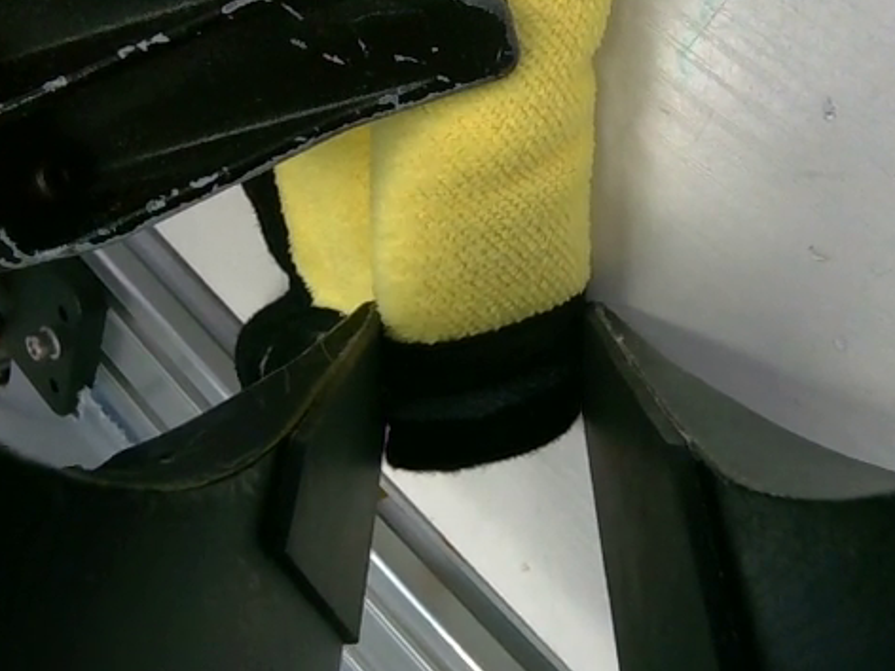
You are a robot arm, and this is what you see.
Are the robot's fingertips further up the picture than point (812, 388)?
Yes.
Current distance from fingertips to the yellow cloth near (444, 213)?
That's about 1.3 in.
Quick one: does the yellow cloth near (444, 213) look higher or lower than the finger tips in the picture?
In the picture, the yellow cloth near (444, 213) appears higher than the finger tips.
